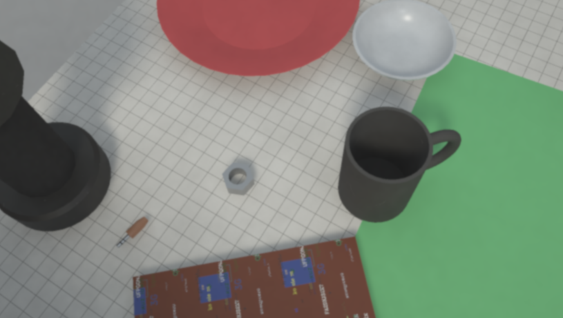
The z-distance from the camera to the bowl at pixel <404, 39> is 20.3 inches.
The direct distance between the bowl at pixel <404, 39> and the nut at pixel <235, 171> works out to 9.1 inches.
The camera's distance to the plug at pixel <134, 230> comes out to 16.9 inches.
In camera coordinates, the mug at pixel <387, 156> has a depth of 17.6 inches.
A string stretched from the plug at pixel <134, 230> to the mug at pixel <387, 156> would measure 9.4 inches.
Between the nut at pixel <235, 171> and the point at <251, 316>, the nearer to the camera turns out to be the point at <251, 316>.
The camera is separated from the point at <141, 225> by 17.0 inches.
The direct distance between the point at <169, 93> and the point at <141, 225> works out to 5.8 inches.
